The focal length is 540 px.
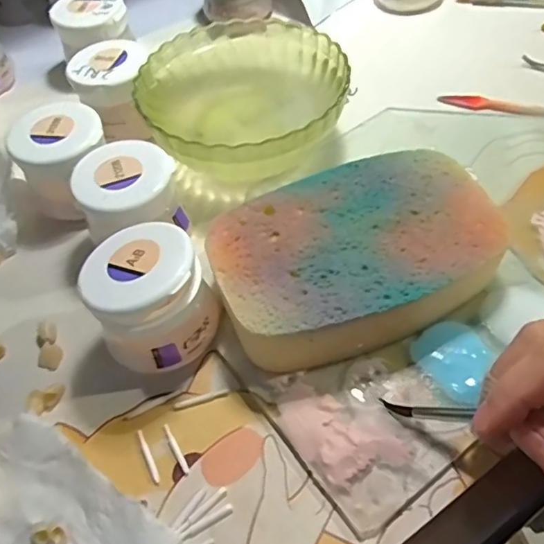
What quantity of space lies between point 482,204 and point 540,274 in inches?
1.99

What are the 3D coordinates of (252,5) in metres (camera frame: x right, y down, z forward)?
(-0.015, -0.210, 0.422)

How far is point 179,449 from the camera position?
9.20 inches

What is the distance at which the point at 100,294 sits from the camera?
22.0cm

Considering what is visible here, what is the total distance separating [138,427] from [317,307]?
3.79 inches

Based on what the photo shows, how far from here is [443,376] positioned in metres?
0.240

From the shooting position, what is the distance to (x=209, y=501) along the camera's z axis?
220mm

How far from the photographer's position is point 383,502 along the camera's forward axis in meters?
0.213

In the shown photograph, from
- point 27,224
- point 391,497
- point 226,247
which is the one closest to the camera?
point 391,497

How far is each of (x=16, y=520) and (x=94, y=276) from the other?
104 mm

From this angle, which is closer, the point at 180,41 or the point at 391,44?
the point at 180,41

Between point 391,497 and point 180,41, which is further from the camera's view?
point 180,41

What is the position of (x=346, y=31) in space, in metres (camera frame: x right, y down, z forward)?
(0.062, -0.198, 0.440)

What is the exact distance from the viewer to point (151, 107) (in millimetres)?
321

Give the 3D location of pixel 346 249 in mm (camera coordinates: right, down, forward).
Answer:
(34, -11, 247)

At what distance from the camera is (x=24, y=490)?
0.751 feet

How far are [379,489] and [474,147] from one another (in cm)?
21.3

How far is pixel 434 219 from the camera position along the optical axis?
255mm

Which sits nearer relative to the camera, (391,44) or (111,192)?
(111,192)

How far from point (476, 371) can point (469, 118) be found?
0.181m

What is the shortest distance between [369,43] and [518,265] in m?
0.248

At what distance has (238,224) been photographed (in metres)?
0.260

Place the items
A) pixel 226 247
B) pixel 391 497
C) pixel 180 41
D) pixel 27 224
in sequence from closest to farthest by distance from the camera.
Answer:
pixel 391 497 → pixel 226 247 → pixel 27 224 → pixel 180 41
